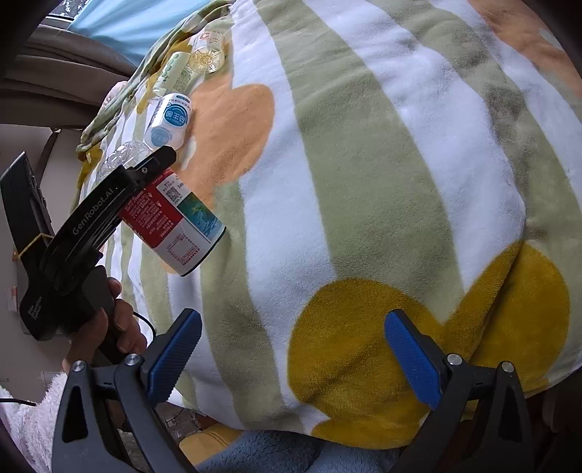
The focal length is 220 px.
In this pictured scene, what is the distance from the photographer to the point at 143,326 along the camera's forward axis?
288mm

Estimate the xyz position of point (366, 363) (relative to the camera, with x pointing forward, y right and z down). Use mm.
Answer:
(125, 48, 74)

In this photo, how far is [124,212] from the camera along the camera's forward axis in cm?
12.8

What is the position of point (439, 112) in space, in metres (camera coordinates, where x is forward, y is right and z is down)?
(0.105, 0.099, -0.092)

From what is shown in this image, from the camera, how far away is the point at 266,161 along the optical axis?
176 millimetres

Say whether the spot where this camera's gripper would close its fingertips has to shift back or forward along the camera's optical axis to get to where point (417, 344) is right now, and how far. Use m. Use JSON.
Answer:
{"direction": "back", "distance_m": 0.051}

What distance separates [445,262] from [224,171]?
201 millimetres

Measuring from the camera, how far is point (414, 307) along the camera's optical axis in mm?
109

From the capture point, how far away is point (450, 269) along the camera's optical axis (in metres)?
0.099

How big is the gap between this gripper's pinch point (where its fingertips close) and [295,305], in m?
0.023

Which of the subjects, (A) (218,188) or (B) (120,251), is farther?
(B) (120,251)

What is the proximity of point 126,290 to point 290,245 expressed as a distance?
35.0cm

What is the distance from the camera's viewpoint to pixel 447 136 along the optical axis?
0.333ft

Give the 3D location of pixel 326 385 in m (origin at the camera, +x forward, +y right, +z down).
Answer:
(0.140, 0.026, 0.100)

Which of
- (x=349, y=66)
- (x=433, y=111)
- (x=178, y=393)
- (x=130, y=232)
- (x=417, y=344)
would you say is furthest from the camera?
(x=130, y=232)

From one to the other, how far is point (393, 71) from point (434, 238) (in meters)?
0.139

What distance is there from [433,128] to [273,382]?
226 mm

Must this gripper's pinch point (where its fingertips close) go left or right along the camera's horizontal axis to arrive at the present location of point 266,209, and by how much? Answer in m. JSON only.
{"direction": "left", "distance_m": 0.021}

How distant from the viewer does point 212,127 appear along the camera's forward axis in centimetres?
22.5

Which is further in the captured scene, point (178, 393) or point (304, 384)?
point (178, 393)

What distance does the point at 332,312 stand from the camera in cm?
13.7

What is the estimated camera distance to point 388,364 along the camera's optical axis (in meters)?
0.118

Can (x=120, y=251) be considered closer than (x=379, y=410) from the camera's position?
No

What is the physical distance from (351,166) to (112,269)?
50.7 cm

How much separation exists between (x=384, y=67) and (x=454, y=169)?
11.0 cm

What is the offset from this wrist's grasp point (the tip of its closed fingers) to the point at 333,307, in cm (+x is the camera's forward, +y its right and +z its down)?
(0.8, 2.5, 0.1)

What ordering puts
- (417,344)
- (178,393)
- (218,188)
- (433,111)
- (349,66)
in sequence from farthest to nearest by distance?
(178,393) → (218,188) → (349,66) → (433,111) → (417,344)
